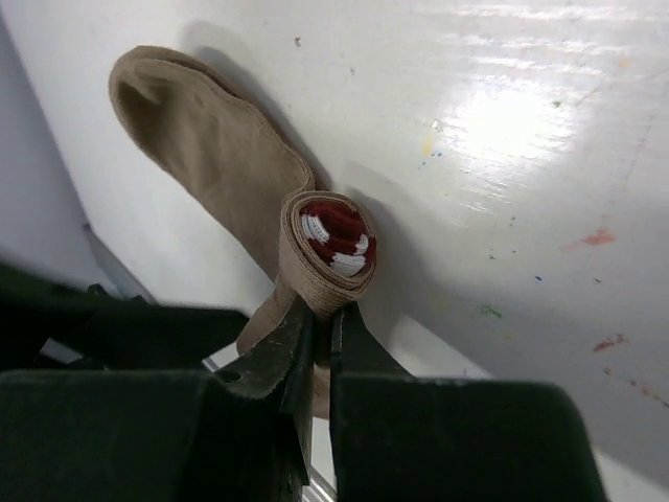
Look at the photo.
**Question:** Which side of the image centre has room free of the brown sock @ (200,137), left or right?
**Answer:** right

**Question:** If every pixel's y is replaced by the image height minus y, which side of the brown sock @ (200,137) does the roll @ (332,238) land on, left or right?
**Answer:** right

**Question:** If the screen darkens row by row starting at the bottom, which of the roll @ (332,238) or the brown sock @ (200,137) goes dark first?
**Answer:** the roll

